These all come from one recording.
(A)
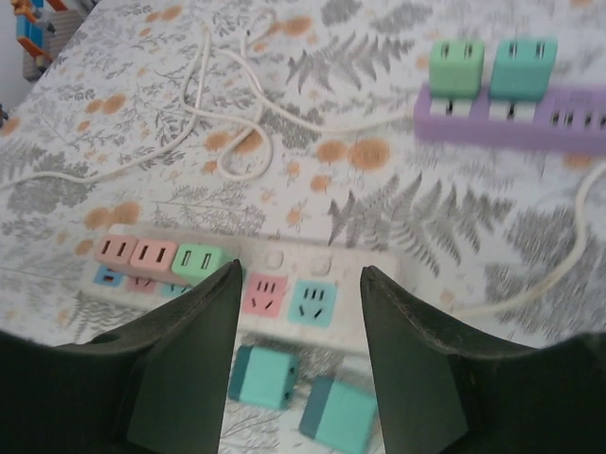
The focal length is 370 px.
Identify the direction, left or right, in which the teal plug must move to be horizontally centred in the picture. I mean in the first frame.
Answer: left
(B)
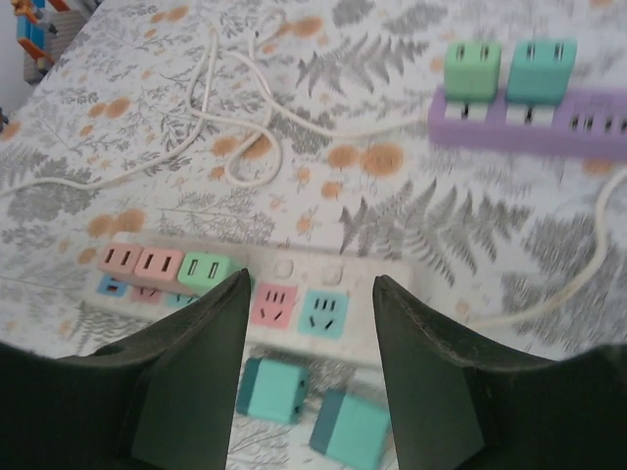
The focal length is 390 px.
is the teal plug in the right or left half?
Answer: right
